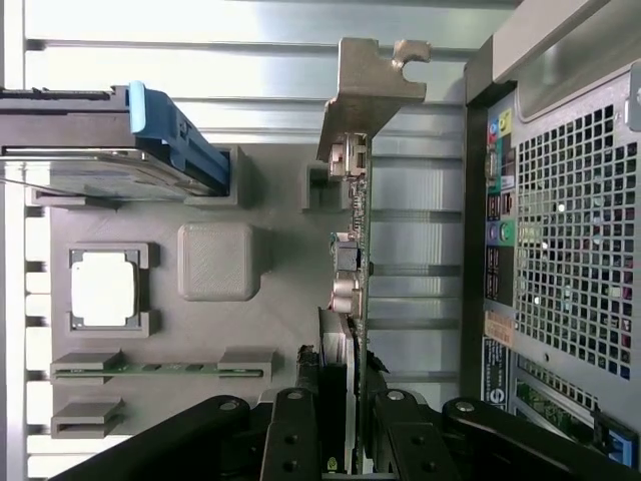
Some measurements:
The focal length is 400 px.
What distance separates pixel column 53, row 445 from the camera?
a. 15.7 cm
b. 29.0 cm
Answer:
b. 29.0 cm
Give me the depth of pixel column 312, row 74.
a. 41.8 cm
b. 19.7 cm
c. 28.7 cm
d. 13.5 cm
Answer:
c. 28.7 cm
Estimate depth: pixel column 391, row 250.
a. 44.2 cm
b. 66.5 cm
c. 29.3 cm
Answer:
c. 29.3 cm
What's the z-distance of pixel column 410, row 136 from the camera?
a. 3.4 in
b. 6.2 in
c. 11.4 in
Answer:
c. 11.4 in
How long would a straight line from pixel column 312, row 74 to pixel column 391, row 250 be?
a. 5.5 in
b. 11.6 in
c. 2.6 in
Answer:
a. 5.5 in
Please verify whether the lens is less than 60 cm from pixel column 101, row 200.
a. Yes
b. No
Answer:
a. Yes
